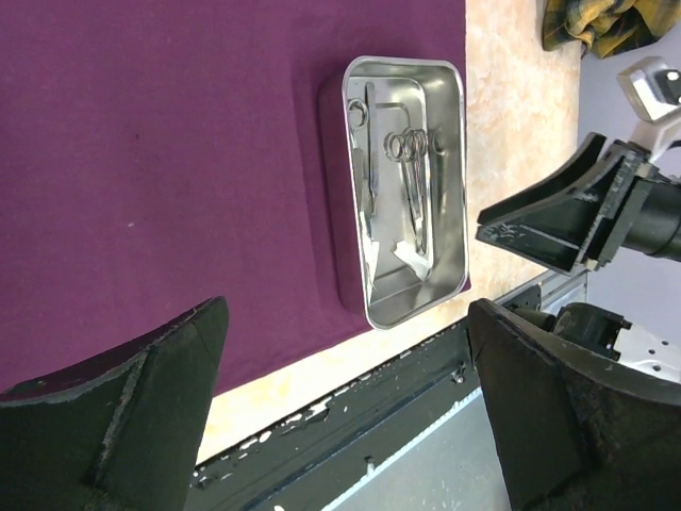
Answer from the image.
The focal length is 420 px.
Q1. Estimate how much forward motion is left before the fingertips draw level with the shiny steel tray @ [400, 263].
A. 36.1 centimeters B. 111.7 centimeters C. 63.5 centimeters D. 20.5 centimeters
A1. D

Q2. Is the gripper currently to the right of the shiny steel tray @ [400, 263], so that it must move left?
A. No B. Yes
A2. A

